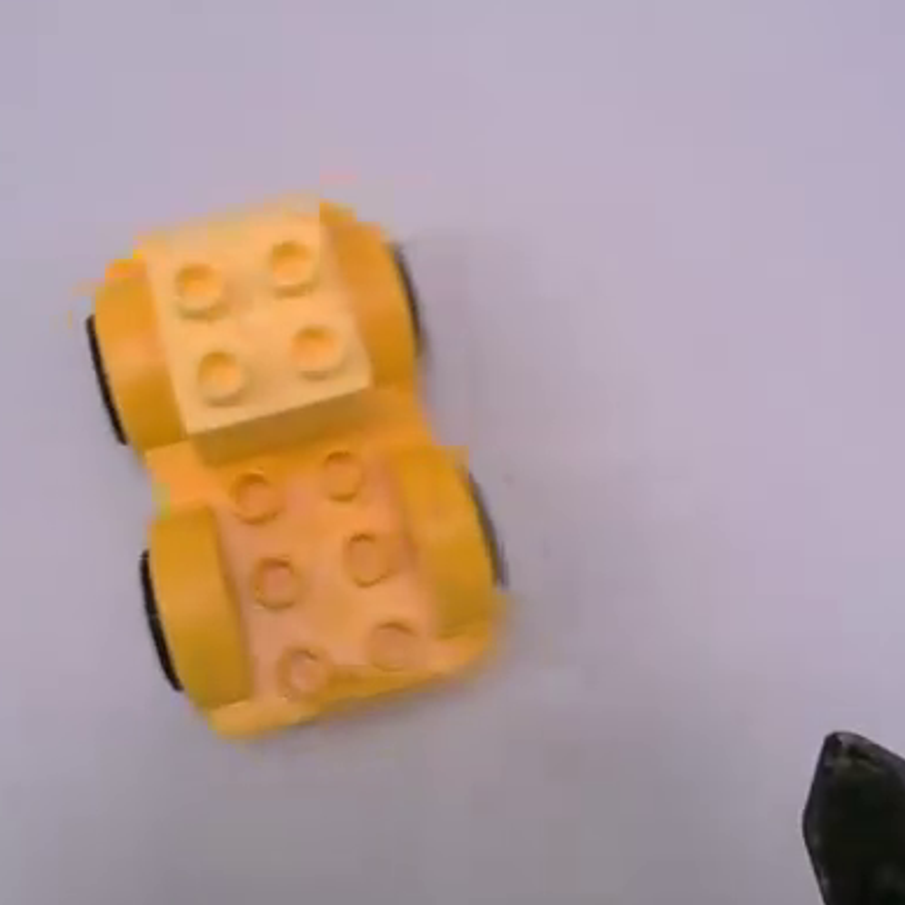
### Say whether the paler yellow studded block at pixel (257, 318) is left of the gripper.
yes

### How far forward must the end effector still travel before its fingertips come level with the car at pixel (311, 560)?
approximately 65 mm

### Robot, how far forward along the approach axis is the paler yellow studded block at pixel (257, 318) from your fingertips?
approximately 78 mm

